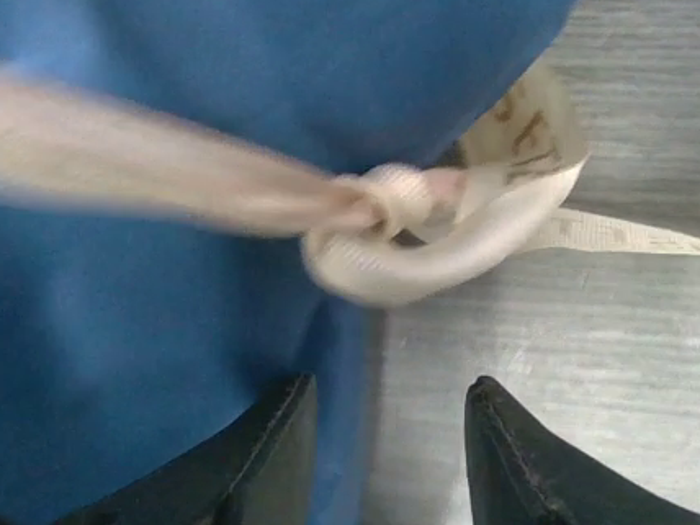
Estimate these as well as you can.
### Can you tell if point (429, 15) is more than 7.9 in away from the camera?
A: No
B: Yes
A: No

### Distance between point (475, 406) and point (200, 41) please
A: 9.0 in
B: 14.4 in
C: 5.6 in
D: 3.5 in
D: 3.5 in

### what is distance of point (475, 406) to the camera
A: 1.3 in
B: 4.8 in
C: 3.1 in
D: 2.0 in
B: 4.8 in

